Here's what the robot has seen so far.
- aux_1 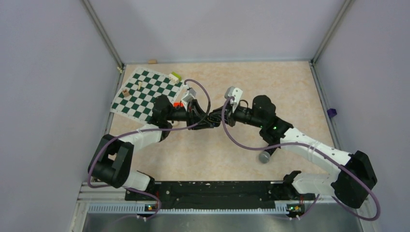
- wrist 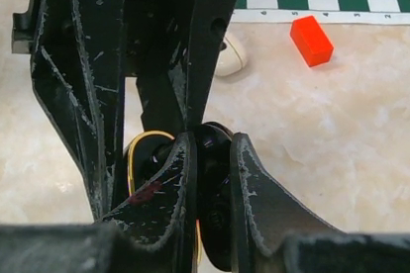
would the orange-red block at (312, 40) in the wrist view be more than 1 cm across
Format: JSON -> {"answer": true}
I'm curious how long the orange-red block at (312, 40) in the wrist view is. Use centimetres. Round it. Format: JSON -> {"answer_cm": 6}
